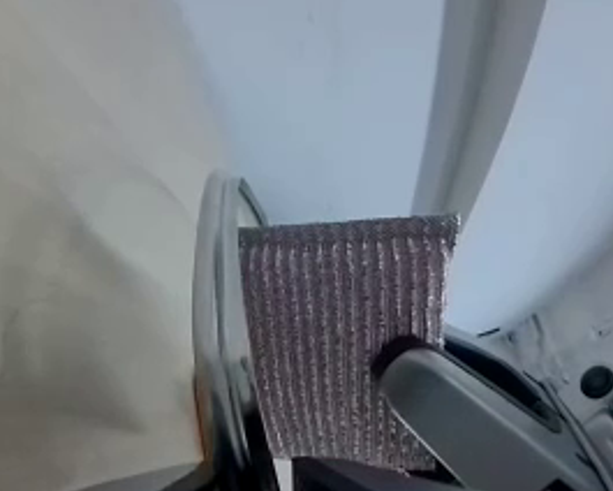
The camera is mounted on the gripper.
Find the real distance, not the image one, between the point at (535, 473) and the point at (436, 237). Roughly 0.091 meters.
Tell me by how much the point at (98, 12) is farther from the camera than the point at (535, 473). Estimated 0.132 meters.
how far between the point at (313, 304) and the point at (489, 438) That's roughly 0.078 meters.
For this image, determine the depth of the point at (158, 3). The depth is 0.451 meters.
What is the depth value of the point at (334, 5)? The depth is 0.706 meters.
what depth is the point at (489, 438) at Around 0.104 meters.
